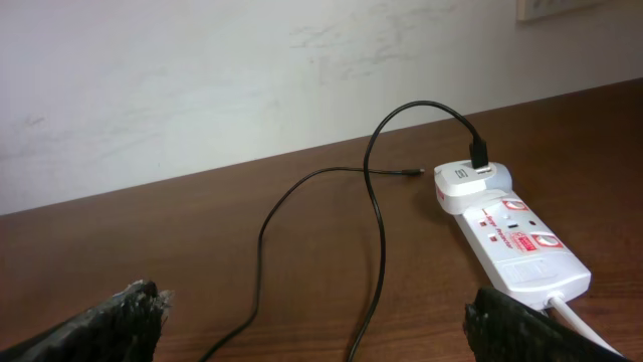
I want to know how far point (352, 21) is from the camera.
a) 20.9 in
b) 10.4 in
a
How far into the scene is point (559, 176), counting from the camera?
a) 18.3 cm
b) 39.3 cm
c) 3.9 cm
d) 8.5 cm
b
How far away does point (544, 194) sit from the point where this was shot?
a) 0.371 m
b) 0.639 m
a
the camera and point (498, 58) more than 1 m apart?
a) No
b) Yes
a
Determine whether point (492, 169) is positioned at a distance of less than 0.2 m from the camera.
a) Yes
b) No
b
